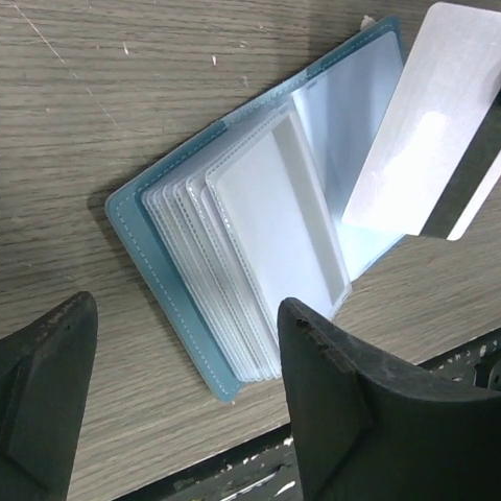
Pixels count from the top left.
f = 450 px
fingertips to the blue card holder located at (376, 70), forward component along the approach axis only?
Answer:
10 centimetres.
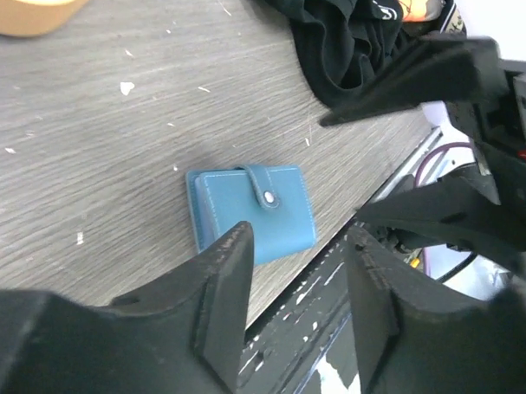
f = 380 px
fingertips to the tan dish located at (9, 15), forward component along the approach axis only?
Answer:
10 centimetres.
